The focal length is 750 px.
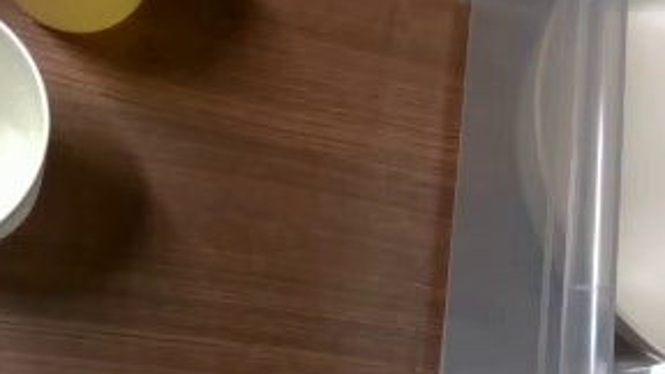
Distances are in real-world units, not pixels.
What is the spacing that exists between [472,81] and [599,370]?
7.15 inches

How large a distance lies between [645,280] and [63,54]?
264 mm

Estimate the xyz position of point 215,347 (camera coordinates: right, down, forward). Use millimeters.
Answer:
(-46, 63, 291)

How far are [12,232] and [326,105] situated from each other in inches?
5.38

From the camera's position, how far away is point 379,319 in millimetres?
311

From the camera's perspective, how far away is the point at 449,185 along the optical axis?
0.332 meters

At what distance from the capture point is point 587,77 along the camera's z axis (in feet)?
0.635

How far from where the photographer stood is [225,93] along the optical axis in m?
0.312

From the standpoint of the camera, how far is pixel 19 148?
0.902 ft

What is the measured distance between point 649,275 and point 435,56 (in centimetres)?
13.5

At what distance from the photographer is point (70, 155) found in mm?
290

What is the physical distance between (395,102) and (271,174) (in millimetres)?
65

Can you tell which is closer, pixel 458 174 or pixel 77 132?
pixel 77 132

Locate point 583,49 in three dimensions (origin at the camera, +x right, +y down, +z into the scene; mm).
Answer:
(64, -35, 196)

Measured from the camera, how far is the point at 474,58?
1.116 feet

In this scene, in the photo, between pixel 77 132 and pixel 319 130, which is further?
pixel 319 130

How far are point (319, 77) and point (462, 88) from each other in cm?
6.6

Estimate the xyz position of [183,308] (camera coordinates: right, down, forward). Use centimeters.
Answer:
(-5.9, 4.7, 29.1)

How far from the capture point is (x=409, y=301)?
316 millimetres

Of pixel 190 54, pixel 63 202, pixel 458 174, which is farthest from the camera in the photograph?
pixel 458 174

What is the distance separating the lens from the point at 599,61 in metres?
0.193

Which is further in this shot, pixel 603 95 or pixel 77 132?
pixel 77 132

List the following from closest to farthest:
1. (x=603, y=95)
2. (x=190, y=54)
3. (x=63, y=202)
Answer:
1. (x=603, y=95)
2. (x=63, y=202)
3. (x=190, y=54)
